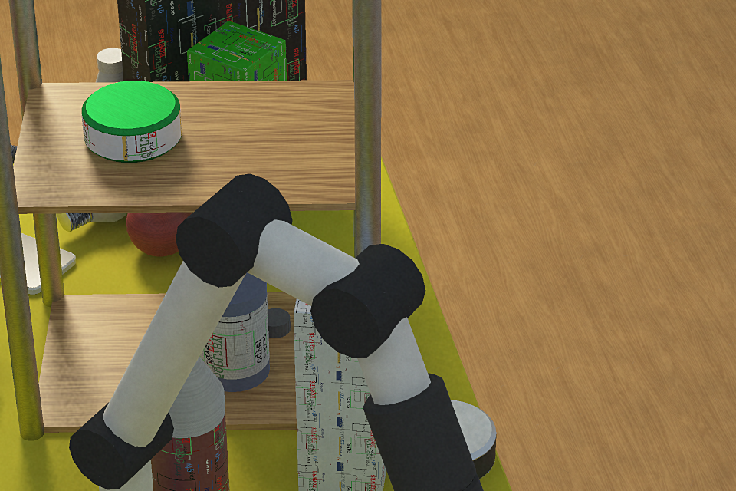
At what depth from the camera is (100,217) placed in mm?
2217

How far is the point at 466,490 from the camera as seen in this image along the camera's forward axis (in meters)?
1.537

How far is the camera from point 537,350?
3152mm

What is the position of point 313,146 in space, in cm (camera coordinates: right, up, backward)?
(-4.8, 8.6, -190.7)

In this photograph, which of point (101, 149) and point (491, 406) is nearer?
point (101, 149)

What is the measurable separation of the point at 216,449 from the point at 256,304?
19.0cm

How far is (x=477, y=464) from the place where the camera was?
190.9cm

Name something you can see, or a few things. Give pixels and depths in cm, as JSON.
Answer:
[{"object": "cap", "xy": [278, 323], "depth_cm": 207.3}]

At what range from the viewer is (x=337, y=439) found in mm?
1871

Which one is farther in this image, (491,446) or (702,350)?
(702,350)

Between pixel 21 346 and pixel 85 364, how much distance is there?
14.7 cm

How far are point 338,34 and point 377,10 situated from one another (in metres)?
2.157

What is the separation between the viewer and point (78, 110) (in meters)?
1.954

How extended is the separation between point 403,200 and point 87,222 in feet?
4.216

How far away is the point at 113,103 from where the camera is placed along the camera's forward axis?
1.898 m

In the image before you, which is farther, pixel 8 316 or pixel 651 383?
pixel 651 383

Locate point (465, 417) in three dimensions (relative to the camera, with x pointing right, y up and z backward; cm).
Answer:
(8.6, -15.2, -194.1)

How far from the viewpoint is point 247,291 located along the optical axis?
6.425 feet
